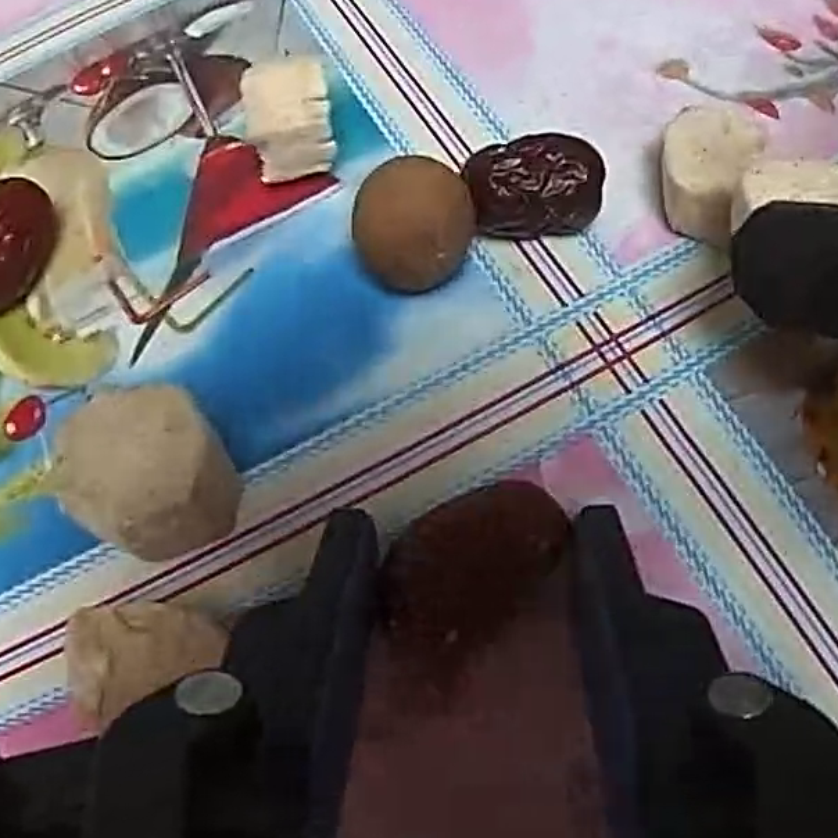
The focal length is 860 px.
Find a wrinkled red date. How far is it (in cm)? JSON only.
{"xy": [533, 186], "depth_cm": 14.8}
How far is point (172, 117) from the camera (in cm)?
18.0
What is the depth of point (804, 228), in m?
0.112
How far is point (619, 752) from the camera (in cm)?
7.8
